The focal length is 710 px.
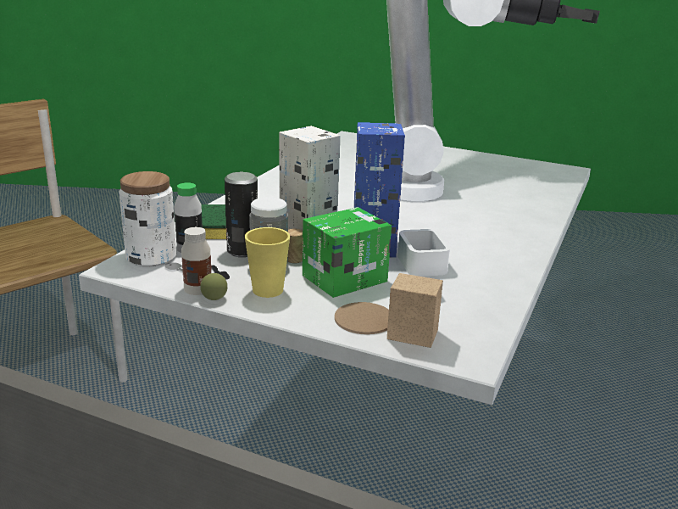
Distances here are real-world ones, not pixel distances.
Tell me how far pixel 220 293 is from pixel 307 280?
5.89 inches

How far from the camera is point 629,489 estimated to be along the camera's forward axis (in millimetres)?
1958

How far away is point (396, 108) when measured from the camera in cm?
142.2

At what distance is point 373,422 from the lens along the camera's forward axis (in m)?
2.19

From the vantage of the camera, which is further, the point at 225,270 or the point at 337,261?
the point at 225,270

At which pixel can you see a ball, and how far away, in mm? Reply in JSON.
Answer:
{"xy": [213, 286], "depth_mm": 1026}

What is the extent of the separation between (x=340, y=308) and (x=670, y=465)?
1.50 metres

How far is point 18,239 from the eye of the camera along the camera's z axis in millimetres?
2220

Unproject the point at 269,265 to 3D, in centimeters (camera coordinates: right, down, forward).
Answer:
(-10.1, 1.7, 103.4)

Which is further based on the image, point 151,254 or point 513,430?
point 513,430

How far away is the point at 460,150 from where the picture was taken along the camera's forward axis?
1810 millimetres

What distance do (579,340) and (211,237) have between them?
184.8cm

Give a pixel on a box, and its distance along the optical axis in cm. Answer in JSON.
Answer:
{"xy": [414, 310], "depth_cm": 93.4}

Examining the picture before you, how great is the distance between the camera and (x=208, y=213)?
4.228 ft

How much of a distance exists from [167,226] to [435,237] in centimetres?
43.9

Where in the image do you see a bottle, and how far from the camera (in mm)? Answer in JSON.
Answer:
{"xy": [195, 260], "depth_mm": 1038}

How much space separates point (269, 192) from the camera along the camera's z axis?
1.48 meters

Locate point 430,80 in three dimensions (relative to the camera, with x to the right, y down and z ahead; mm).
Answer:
(179, -341, 1397)

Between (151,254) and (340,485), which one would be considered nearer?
(340,485)

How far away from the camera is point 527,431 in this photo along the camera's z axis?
217.4cm
